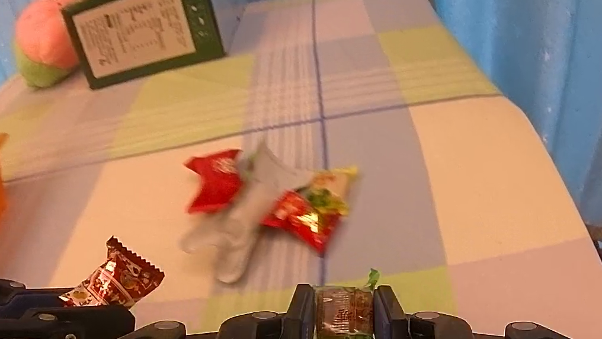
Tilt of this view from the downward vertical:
51°
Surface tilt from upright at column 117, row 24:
4°
